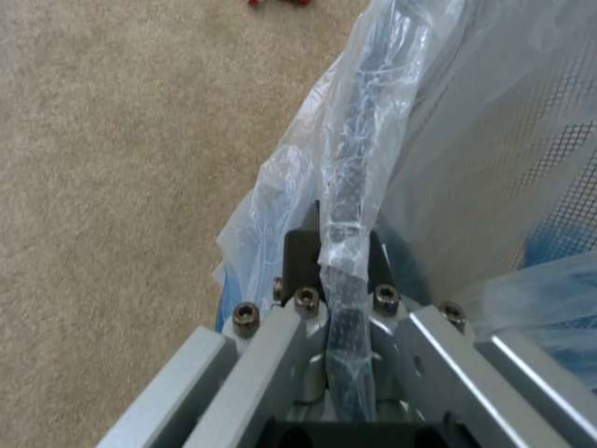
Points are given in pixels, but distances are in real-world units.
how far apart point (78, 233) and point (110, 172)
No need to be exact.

Estimated: 7 centimeters.

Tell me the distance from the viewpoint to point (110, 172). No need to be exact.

39 centimeters from the camera.

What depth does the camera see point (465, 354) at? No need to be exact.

Approximately 7 centimeters.

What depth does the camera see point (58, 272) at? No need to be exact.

I'd say 35 centimeters.

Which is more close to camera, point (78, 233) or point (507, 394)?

That's point (507, 394).

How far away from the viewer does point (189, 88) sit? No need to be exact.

Roughly 45 centimeters from the viewpoint.

